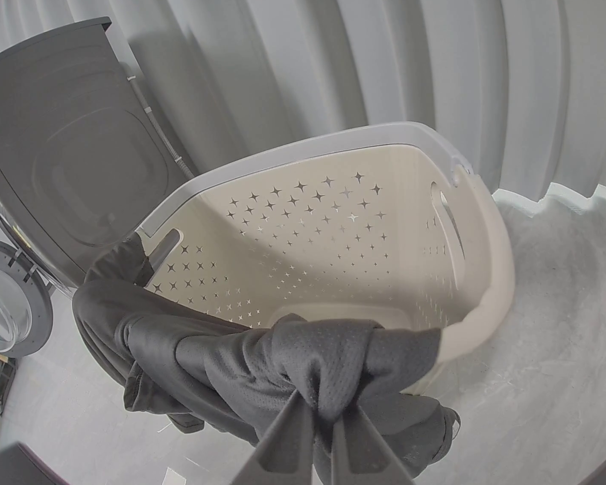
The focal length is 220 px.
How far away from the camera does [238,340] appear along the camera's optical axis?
10.6 cm

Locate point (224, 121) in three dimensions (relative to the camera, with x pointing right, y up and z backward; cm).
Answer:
(-22.7, 35.2, -59.2)

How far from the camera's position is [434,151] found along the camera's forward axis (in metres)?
0.17

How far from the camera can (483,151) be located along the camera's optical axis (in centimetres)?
46.4

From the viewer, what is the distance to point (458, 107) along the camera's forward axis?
438 millimetres

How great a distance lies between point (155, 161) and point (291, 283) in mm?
458

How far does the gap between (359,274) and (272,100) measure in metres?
0.54

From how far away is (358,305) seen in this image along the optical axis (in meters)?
0.45

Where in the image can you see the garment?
(249,362)

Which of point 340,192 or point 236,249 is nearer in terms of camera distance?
point 340,192

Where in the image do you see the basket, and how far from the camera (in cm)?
[292,157], 29.1 cm

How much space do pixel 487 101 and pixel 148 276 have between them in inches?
30.31

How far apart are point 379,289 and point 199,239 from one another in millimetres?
341

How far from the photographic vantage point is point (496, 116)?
396 millimetres

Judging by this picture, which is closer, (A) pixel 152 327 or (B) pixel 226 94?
(A) pixel 152 327

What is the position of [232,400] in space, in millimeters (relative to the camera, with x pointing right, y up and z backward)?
(-41, -88, -104)

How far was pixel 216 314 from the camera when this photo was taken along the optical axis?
1.286 ft

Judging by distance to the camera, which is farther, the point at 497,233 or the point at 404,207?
the point at 404,207

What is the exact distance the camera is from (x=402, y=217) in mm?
280
